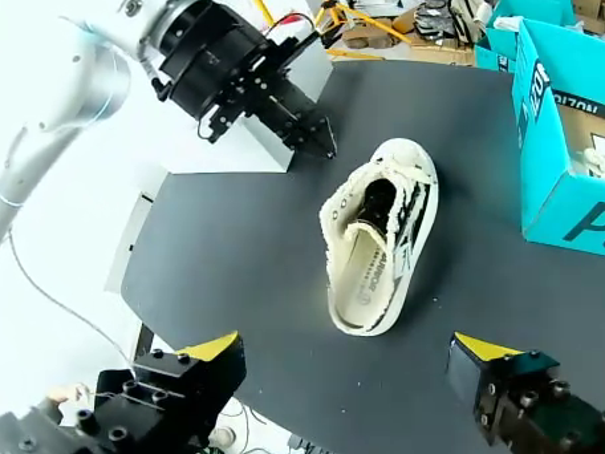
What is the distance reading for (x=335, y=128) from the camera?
1.559ft

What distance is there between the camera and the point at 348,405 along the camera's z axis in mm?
289

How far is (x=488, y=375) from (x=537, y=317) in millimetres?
269

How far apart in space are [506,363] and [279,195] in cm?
42.6

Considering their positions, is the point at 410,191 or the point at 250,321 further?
the point at 250,321

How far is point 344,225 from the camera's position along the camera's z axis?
310 mm

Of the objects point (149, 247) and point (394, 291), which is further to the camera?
point (149, 247)

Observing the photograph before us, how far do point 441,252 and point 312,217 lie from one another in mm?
193

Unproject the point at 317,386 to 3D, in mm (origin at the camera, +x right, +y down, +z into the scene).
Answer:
(13, 203, 315)

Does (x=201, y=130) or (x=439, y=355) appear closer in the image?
(x=439, y=355)

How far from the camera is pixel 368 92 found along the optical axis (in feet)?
1.575

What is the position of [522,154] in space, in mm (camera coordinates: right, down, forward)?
(295, -107, 287)

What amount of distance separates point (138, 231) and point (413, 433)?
3.870ft

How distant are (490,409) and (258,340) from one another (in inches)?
14.15

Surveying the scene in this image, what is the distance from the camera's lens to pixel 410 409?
25.5 cm

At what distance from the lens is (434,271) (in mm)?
307

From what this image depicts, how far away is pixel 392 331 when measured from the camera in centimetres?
30.3

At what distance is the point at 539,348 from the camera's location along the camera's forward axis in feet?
0.685

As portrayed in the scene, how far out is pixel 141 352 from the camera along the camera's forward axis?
151.8cm

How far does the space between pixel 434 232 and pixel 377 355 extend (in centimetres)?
16.9

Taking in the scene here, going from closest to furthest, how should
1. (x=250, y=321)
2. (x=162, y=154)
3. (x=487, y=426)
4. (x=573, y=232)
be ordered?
(x=487, y=426) → (x=573, y=232) → (x=250, y=321) → (x=162, y=154)

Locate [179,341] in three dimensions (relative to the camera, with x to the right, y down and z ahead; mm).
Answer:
(-236, 205, 453)

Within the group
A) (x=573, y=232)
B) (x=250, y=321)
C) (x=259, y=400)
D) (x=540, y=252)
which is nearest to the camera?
(x=573, y=232)
